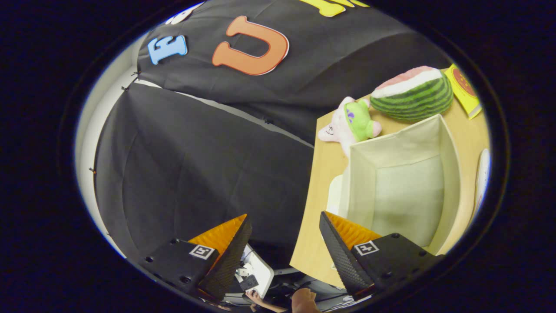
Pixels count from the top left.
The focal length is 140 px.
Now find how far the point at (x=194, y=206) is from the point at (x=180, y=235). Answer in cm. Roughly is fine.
28 cm
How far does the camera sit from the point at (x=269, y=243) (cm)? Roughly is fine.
90 cm
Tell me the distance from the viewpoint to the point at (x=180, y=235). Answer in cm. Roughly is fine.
56 cm
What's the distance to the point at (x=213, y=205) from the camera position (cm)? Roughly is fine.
73 cm
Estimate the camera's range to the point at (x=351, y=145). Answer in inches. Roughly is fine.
10 in
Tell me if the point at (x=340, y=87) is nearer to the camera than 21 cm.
No
